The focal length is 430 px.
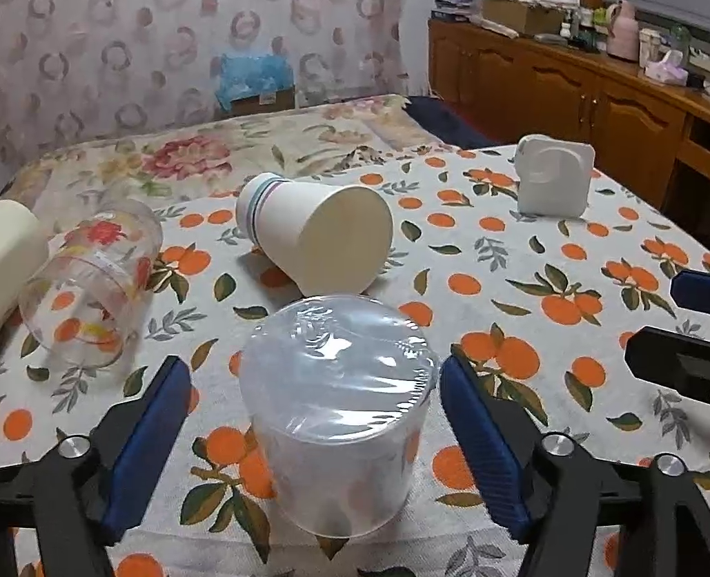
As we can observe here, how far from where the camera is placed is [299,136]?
1.18 meters

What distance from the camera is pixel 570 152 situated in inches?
11.64

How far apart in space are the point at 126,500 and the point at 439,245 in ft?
0.85

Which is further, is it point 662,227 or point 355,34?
point 355,34

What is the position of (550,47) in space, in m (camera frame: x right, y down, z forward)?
(0.771, -0.884, 1.300)

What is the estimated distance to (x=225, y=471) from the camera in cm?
16.8

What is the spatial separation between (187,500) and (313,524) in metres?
0.06

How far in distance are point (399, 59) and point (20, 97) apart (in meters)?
1.96

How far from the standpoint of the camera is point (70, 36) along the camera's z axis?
1.37 meters

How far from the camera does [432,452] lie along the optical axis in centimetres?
17.6

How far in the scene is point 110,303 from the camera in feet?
0.61

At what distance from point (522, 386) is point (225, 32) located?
6.738 ft

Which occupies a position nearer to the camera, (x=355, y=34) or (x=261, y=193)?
(x=261, y=193)

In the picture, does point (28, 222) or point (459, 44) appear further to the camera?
point (459, 44)

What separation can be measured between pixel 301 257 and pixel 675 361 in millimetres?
174

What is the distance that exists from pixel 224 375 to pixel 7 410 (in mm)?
137

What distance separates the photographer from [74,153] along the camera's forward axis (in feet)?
3.58

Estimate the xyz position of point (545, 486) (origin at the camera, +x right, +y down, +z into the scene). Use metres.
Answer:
(0.038, 0.039, 0.071)

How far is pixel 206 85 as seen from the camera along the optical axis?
5.907ft

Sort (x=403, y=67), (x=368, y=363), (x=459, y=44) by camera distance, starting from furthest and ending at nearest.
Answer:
(x=403, y=67)
(x=459, y=44)
(x=368, y=363)

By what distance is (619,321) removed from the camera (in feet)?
0.76

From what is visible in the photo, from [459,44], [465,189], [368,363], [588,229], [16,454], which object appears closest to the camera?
[368,363]

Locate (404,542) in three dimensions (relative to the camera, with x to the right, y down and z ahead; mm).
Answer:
(21, 100, 145)
